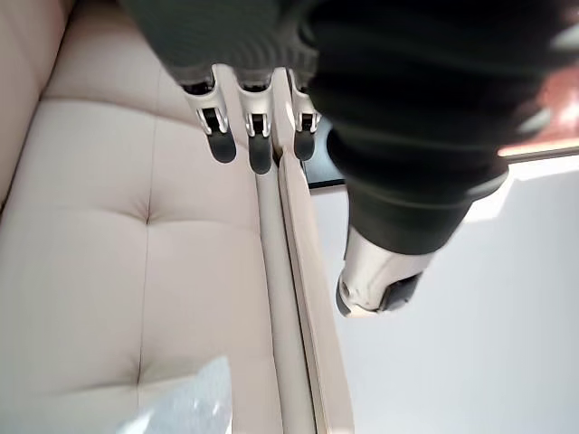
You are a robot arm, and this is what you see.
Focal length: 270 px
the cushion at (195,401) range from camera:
27.4 centimetres
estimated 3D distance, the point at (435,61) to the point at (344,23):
1.4 centimetres
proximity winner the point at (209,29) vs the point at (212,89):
The point at (209,29)
